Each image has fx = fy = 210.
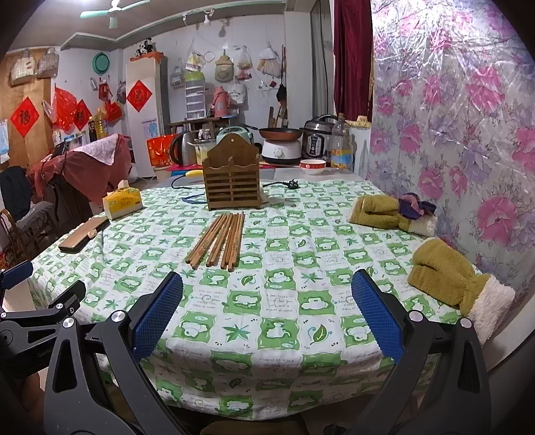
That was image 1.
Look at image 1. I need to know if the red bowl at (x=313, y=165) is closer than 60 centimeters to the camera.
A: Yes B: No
B

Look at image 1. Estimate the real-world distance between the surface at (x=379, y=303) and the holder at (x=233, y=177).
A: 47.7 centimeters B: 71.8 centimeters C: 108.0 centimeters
A

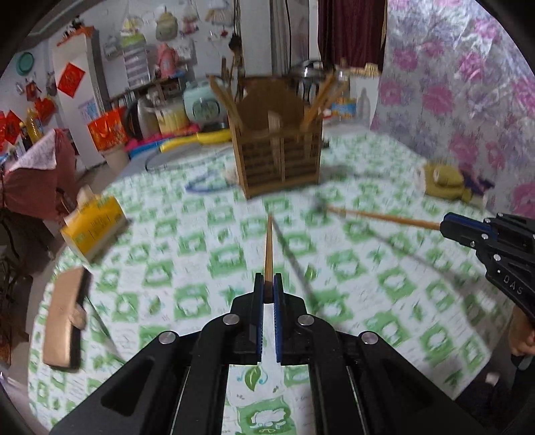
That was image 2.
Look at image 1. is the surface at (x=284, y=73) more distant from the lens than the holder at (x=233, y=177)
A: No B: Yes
B

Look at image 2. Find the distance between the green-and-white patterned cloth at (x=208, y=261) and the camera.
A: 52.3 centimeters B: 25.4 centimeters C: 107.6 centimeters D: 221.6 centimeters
B

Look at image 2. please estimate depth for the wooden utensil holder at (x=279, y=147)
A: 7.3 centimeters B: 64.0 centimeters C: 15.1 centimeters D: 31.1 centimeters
D

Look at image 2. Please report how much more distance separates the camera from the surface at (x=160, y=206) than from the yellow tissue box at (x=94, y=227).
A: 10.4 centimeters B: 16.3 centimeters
A

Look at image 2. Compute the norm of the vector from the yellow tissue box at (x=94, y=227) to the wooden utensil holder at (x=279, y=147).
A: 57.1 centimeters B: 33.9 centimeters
B

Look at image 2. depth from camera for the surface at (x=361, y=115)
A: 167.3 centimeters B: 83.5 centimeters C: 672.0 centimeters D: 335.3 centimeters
B

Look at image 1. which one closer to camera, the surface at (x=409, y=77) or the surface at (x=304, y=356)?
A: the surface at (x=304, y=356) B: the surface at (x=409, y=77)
A

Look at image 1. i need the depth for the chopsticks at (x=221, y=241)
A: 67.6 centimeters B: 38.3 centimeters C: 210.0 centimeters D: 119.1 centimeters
B

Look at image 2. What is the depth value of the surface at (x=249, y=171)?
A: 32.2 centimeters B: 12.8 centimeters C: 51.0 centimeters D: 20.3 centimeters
A

